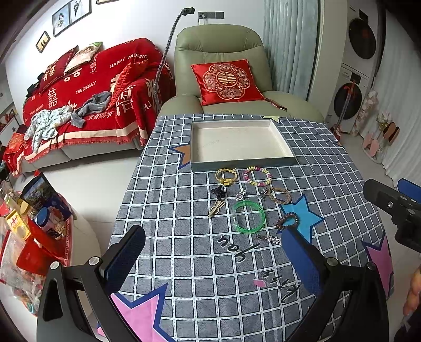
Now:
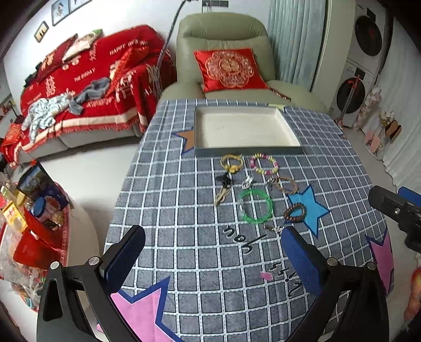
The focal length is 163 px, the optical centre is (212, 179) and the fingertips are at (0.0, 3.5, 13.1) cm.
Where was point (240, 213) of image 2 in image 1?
[234, 224]
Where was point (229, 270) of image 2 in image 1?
[223, 278]
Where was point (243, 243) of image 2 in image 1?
[236, 252]
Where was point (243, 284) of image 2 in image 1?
[236, 290]
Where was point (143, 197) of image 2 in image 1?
[143, 209]
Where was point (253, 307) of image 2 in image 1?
[247, 313]
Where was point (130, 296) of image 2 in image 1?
[130, 301]
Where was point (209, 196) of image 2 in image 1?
[204, 208]
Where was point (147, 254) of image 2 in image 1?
[146, 262]
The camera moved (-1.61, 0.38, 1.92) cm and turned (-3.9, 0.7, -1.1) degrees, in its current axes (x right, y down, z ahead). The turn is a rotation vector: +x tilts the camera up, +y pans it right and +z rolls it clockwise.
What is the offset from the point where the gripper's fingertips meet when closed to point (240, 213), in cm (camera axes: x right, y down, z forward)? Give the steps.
Same point in image 1: (234, 224)
Lens distortion: small
Without the rotation = (234, 224) rotated by (3.9, -0.7, 1.1) degrees = (231, 213)
Shift in x = 231 − 240 = -9 px, too small to triangulate
Depth by eye ≈ 31.3 cm
Right of the camera ≈ 5.6 cm
Down from the camera ≈ 6.8 cm
Offset = (right, down, depth) − fingertips = (5.6, 6.8, 31.3) − (0.0, 3.5, 13.1) = (5.6, 3.3, 18.2) cm
Is that point where the fingertips would close? no
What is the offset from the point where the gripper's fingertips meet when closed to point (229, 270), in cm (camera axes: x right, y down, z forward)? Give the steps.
Same point in image 1: (223, 278)
Lens distortion: too large to triangulate
Depth by eye ≈ 25.1 cm
Right of the camera ≈ 2.9 cm
Down from the camera ≈ 15.8 cm
Offset = (right, down, depth) − fingertips = (2.9, 15.8, 25.1) − (0.0, 3.5, 13.1) = (2.9, 12.3, 12.0) cm
Is that point where the fingertips would close? no
